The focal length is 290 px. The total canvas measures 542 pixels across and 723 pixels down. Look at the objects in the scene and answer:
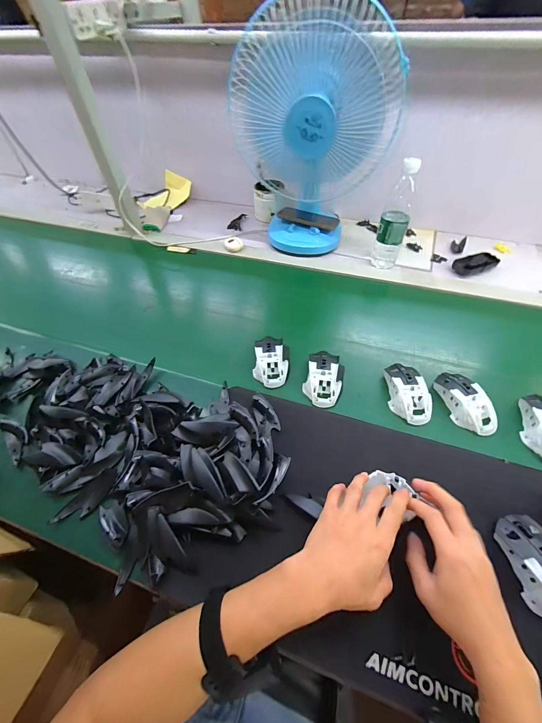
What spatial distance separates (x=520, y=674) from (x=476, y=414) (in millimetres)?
301

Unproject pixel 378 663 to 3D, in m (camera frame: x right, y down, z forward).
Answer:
(0.116, 0.324, 0.316)

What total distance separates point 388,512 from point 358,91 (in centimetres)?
67.5

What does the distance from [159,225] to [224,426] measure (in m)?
0.76

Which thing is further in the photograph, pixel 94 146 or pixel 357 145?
pixel 94 146

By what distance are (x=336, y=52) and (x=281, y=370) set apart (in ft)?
1.77

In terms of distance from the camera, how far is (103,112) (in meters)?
0.81

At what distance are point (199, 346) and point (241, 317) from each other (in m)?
0.23

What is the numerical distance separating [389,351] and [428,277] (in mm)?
272

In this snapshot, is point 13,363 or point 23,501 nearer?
point 23,501

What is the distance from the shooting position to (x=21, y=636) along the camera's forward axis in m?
0.39

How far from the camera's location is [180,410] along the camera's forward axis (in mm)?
491

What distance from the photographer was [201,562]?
1.229ft

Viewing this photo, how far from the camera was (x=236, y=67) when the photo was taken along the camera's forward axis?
1.750 ft

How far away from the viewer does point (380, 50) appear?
479mm

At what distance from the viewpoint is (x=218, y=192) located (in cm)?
129.8

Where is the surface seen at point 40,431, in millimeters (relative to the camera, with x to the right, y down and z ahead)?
(-381, 116, 486)

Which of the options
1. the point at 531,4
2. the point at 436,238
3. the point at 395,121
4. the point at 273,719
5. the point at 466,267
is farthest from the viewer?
the point at 531,4

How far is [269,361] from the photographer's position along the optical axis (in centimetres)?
54.4

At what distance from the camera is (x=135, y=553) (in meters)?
0.39

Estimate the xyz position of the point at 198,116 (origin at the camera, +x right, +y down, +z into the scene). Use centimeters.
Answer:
(-26.2, -88.4, 106.2)

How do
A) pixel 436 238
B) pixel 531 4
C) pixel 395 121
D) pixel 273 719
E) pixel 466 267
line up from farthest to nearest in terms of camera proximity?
pixel 531 4
pixel 436 238
pixel 466 267
pixel 395 121
pixel 273 719

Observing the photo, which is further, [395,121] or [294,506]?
[395,121]
